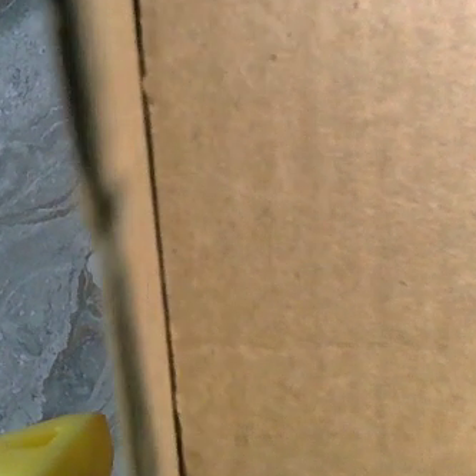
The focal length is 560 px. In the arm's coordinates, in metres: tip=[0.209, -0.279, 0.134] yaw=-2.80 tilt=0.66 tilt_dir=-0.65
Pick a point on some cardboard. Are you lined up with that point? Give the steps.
Cardboard: at (335, 52)
Where the gripper would land if lowered vertically: (277, 443)
Offset right in the image ≈ 0.021 m
Offset up in the image ≈ 0.050 m
Image right, in the arm's axes = (cos(yaw), sin(yaw)) = (cos(-2.80), sin(-2.80)) = (-0.942, -0.335)
Image up, in the arm's axes = (-sin(yaw), cos(yaw)) = (0.335, -0.942)
Move = offset right * image right + offset up * image up = 0.021 * (-0.942, -0.335) + 0.050 * (0.335, -0.942) = (-0.003, -0.054) m
Target = tip + move = (0.209, -0.279) + (-0.003, -0.054) = (0.206, -0.333) m
Distance to move = sqrt((-0.003)^2 + (-0.054)^2) = 0.054 m
Lined up (within 0.02 m)? 0.054 >= 0.02, so no
